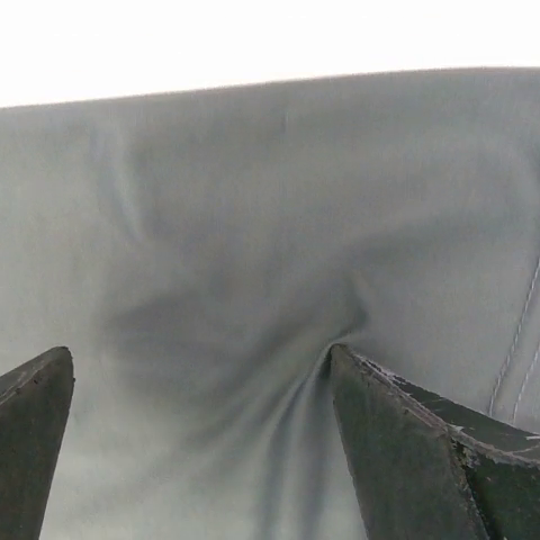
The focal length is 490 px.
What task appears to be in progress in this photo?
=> A gripper appears to be handling a piece of grey fabric.
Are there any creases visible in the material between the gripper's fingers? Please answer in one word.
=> Yes
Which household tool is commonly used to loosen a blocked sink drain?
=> A plunger
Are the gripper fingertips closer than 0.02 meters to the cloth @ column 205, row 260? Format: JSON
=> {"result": false}
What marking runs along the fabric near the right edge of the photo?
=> Two lines of pale stitching
